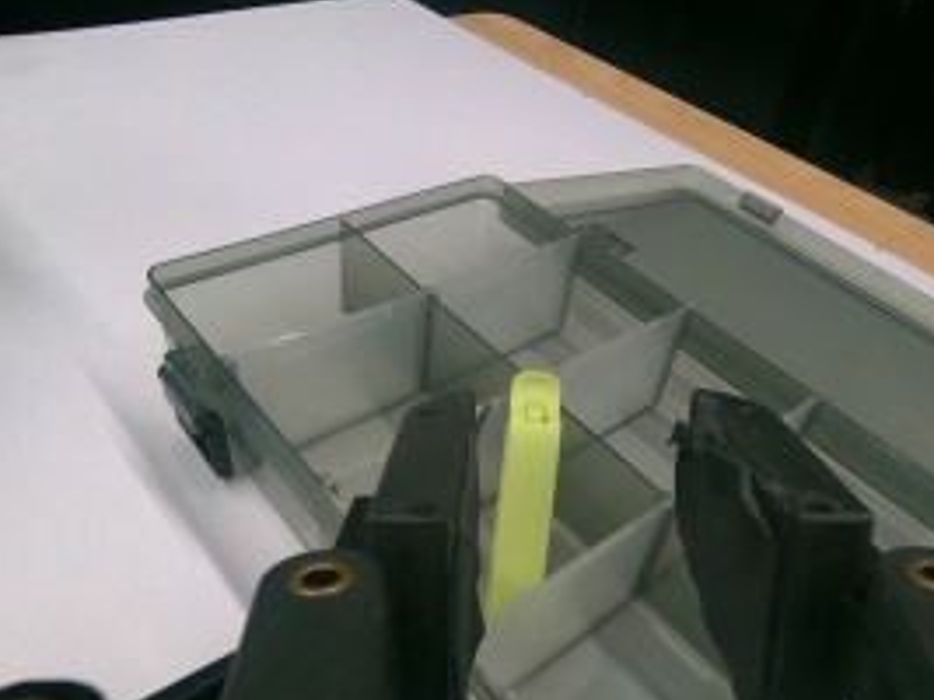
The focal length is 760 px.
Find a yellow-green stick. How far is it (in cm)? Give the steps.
Pixel: (522, 495)
Edge pixels: (497, 494), (556, 501)
Size in the image = sqrt((556 - 497)**2 + (501 - 494)**2) = 59 px
Actual size ~ 1.5 cm
Distance from the camera = focal length * actual size / size in the image = 760 * 1.5 / 59 = 19.3 cm
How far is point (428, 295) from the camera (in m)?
0.225
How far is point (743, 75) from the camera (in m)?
1.391
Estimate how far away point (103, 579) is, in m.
0.190
